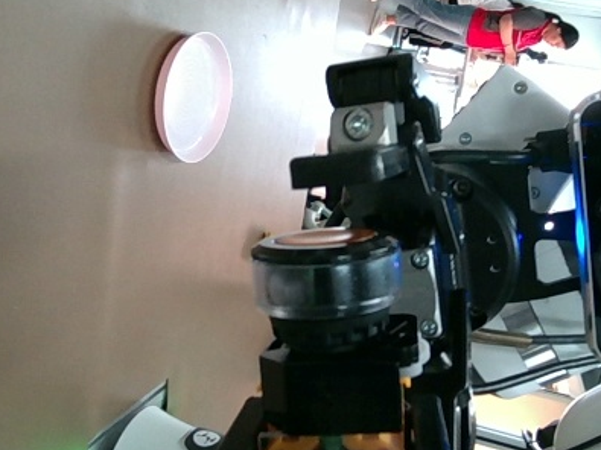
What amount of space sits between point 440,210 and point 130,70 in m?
0.615

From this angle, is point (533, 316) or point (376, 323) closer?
point (376, 323)

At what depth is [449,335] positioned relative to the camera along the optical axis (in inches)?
7.63

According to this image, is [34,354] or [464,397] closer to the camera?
[464,397]

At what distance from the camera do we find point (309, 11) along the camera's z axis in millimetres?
1256

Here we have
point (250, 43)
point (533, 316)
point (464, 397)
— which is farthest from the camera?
point (250, 43)

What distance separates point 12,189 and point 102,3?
0.722ft

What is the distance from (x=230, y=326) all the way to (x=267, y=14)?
0.608m

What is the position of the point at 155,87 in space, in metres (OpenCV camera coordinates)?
(-0.185, -0.179, 0.790)

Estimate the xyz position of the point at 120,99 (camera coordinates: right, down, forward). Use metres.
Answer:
(-0.211, -0.150, 0.729)

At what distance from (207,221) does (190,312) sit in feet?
0.519

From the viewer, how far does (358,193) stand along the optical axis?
202 mm

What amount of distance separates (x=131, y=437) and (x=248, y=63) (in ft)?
2.046

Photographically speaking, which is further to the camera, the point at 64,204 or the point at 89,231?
the point at 89,231

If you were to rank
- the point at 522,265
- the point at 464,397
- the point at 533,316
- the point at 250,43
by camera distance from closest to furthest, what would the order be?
the point at 464,397
the point at 522,265
the point at 533,316
the point at 250,43

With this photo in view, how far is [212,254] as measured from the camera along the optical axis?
1067 millimetres

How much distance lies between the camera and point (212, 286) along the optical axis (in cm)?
109.7

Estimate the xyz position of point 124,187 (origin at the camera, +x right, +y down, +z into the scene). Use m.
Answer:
(-0.219, -0.048, 0.776)

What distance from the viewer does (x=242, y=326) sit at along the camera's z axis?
1.289 m

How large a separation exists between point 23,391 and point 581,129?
26.14 inches

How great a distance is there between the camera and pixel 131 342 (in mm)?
877

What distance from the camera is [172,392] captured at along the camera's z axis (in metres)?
1.037

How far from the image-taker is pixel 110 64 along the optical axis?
0.696m
